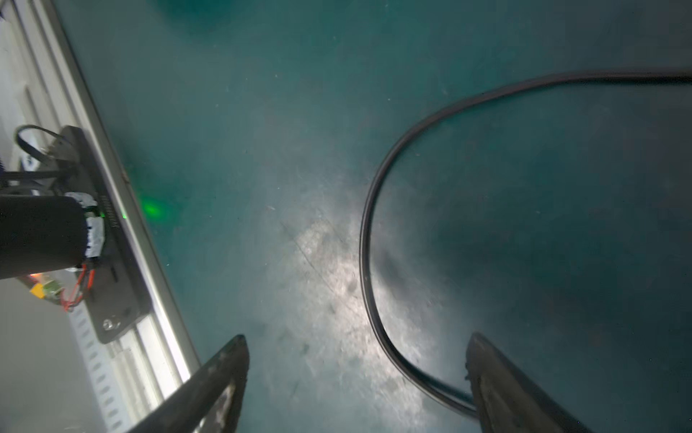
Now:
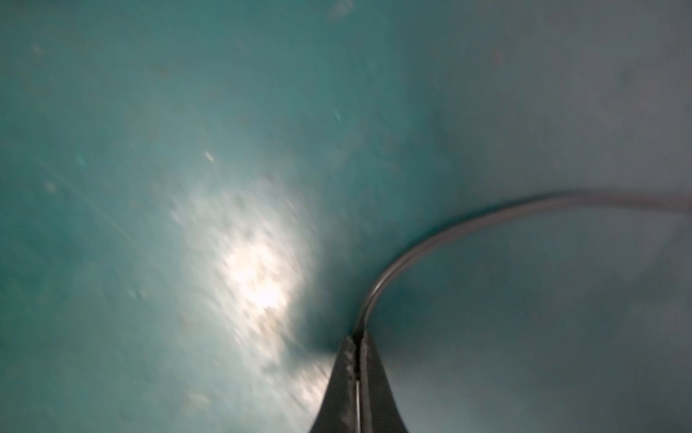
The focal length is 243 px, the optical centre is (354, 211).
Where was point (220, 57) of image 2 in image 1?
[288, 36]
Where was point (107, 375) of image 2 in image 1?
[239, 201]
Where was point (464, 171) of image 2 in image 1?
[411, 60]
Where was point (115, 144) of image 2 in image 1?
[247, 87]
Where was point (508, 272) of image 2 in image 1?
[447, 117]
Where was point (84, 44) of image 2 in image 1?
[239, 48]
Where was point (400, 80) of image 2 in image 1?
[370, 20]
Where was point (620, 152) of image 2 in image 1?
[522, 20]
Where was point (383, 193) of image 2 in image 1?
[365, 83]
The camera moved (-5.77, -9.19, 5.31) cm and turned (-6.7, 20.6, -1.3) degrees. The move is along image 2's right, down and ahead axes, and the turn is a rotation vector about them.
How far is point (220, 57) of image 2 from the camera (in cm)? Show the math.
Same point in image 1: (288, 36)
Lens distortion: small, but non-square pixels can throw off triangulation
Depth by eye: about 8.4 cm
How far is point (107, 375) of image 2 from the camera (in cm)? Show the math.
Same point in image 1: (239, 201)
Lens distortion: small, but non-square pixels can throw off triangulation
Depth by eye: about 9.7 cm
